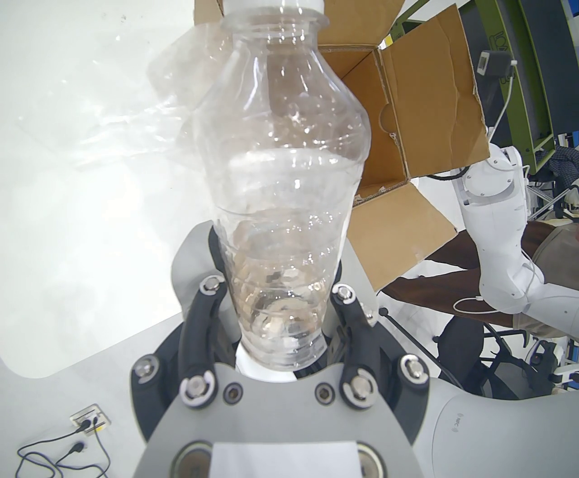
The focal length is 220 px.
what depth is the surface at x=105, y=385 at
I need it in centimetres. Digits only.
84.2
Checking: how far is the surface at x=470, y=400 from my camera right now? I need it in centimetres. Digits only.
40.8
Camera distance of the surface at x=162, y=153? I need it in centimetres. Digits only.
36.3
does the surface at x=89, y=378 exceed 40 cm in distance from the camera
Yes.
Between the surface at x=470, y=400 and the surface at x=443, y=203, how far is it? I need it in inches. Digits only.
69.2
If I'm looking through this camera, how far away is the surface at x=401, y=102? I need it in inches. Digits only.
14.0
